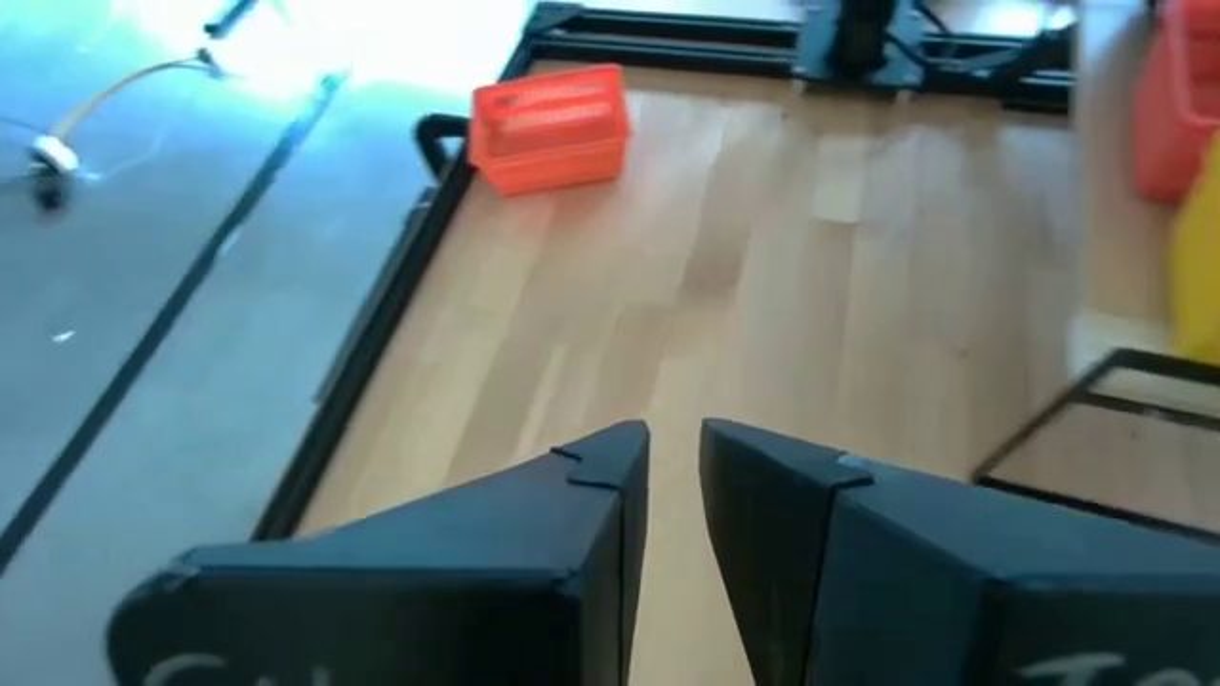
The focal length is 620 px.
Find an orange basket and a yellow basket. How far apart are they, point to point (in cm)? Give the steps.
Orange basket: at (548, 121), depth ≈ 67.2 cm
Yellow basket: at (1192, 225), depth ≈ 32.8 cm
Gap across the image ≈ 42.4 cm
Depth gap = 67.2 − 32.8 = 34.4 cm
Straight-line distance = √(gap across the image² + depth gap²) = √(42.4² + 34.4²) = 54.6 cm
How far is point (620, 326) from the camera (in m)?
0.547
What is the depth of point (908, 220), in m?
0.573
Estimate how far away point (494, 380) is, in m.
0.534
